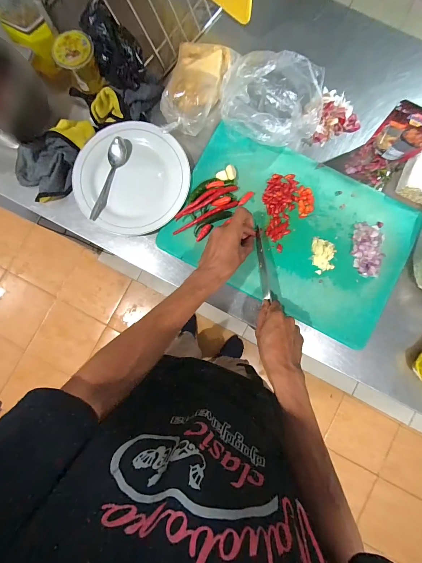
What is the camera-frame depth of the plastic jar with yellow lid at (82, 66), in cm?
50.6
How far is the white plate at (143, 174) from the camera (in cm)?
54.0
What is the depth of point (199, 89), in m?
0.486
